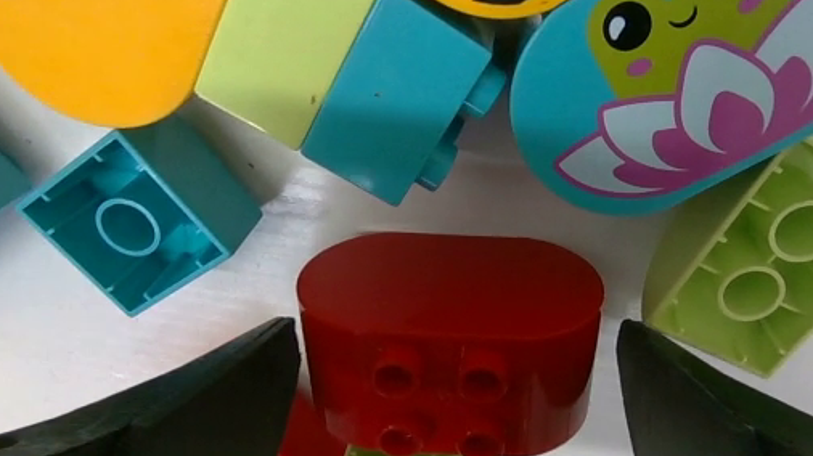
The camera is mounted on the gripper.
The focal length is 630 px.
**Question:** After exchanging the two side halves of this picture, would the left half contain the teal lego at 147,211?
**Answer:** No.

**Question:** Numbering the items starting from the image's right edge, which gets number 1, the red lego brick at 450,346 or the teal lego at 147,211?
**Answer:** The red lego brick.

